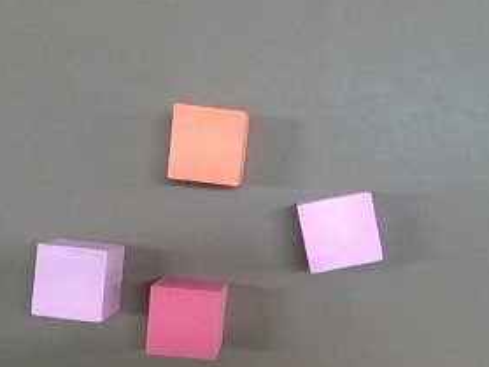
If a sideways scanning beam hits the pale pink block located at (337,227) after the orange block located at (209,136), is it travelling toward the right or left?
right
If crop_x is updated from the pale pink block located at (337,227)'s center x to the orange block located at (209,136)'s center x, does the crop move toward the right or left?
left
